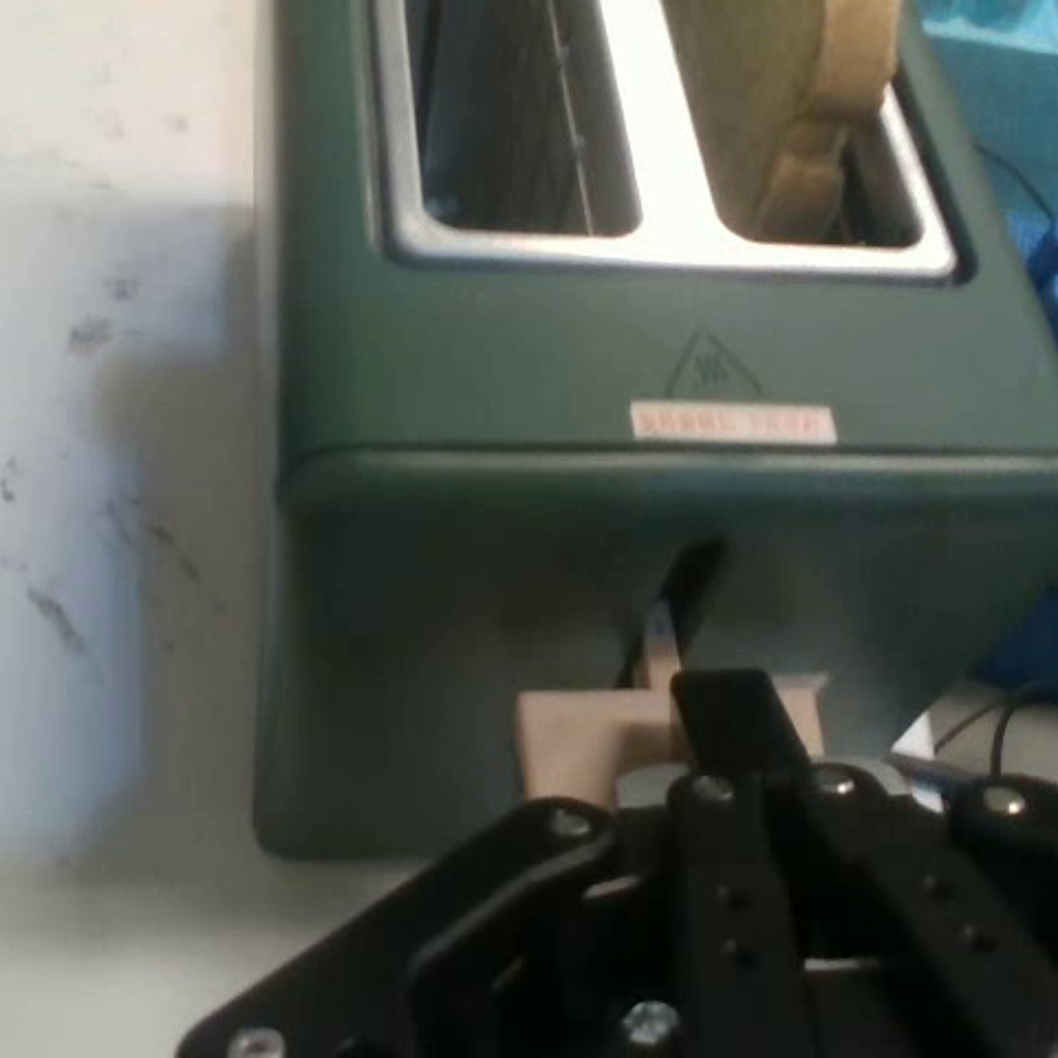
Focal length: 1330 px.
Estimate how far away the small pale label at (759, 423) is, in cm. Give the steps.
Physical size ≈ 3.0 cm
Opposite edges: (631, 420), (833, 426)
Size in the image = sqrt((833 - 631)^2 + (426 - 420)^2) = 202 px
Depth = focal length * physical size / size in the image = 1330 * 3.0 / 202 = 19.8 cm
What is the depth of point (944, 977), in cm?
10.2
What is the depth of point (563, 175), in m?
0.257
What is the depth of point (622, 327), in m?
0.198
